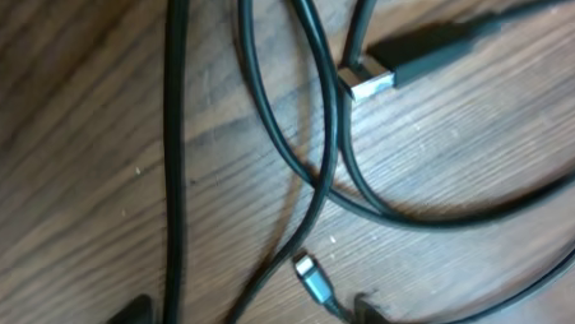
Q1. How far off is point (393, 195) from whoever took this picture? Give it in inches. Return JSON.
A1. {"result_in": 6.9}

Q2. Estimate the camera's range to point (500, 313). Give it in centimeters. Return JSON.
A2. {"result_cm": 25.7}

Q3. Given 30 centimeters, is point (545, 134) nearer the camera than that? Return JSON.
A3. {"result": true}

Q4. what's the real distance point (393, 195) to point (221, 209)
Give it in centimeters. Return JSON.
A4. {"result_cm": 7.1}

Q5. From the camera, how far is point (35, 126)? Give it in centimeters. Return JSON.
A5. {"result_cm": 11.9}

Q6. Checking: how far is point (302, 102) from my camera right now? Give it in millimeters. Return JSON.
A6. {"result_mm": 138}

